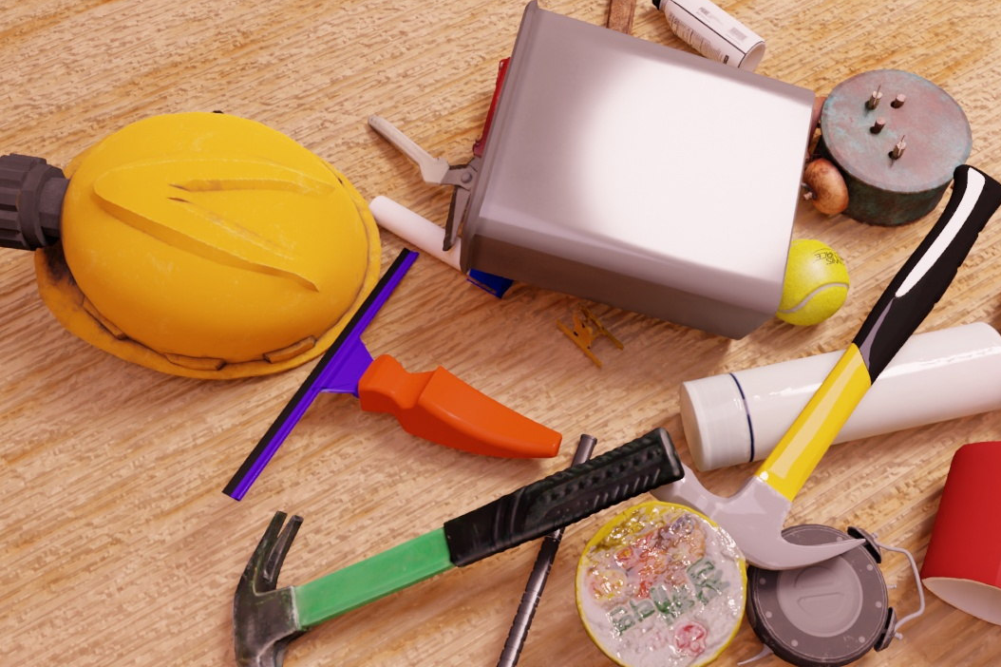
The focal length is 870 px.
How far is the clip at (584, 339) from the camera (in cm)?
66.6
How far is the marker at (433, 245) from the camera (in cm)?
71.0
